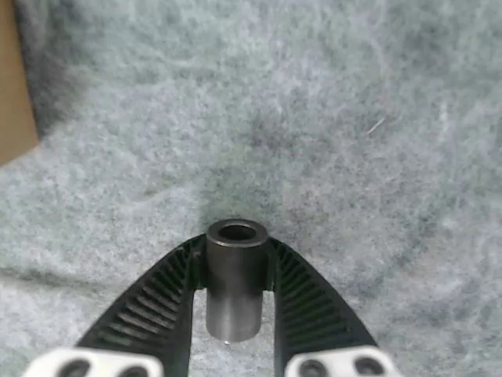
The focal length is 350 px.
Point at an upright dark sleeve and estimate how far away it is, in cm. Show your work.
Position in the image: (236, 287)
Opposite edges: (238, 219), (238, 342)
Span in pixels = 342 - 219 = 123 px
Real span ≈ 3.9 cm
Distance from the camera = focal length × real span / span in pixels = 350 × 3.9 / 123 = 11.1 cm
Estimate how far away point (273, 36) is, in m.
0.10
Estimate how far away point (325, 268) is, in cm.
12.6
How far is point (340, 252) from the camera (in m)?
0.12
